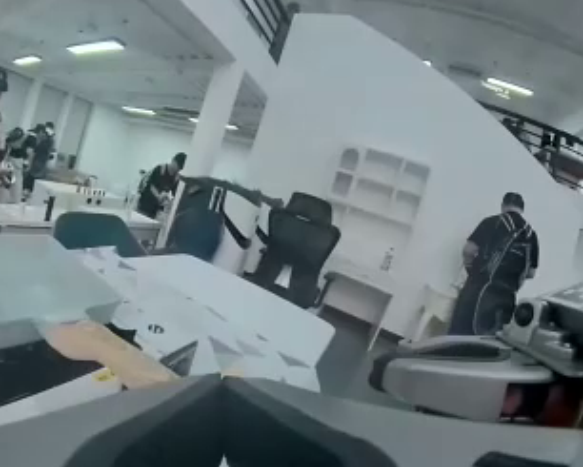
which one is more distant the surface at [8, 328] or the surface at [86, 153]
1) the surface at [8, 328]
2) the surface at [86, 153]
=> 2)
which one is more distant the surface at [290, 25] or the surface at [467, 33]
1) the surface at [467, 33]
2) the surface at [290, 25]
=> 1)
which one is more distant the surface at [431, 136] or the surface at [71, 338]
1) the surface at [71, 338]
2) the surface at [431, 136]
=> 2)
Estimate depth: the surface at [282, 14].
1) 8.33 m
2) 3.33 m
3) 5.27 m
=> 2)
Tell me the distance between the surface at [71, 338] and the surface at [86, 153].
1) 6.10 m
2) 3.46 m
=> 1)
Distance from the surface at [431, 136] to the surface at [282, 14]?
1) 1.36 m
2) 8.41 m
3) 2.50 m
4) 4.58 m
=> 3)
